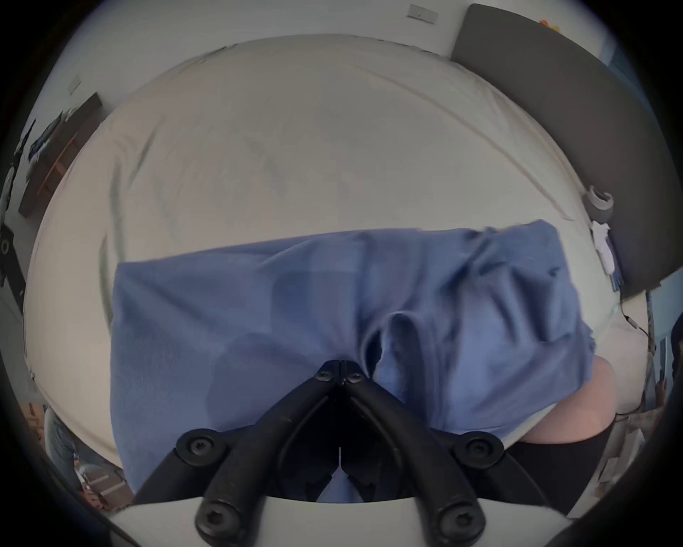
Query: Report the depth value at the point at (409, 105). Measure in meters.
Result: I'd estimate 0.211 m.
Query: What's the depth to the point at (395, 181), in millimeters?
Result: Around 154 mm.
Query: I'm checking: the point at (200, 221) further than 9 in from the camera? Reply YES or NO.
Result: NO
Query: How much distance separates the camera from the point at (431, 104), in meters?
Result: Roughly 0.224 m from the viewpoint.
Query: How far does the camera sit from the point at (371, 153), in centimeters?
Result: It's about 16.3 cm away.
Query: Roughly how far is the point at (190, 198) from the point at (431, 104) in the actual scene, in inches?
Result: It comes to 13.7 in.
